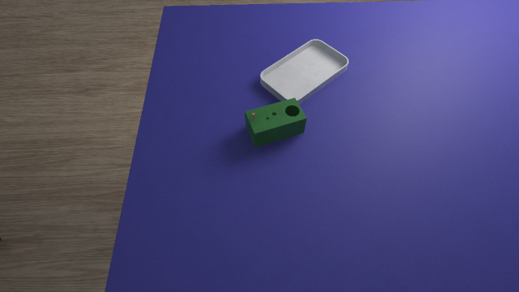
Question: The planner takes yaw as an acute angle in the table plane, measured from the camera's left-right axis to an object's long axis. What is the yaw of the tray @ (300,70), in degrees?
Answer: approx. 42 degrees

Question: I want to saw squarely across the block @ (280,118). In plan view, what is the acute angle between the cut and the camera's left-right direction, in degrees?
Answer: approx. 70 degrees

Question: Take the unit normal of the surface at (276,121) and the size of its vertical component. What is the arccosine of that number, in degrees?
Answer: approx. 0 degrees

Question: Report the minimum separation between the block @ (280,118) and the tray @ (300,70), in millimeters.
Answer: approx. 16 millimeters

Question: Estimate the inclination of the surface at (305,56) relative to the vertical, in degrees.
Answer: approx. 89 degrees

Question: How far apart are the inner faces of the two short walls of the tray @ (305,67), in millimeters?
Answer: approx. 206 millimeters

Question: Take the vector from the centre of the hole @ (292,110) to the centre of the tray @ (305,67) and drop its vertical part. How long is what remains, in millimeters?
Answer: approx. 166 millimeters

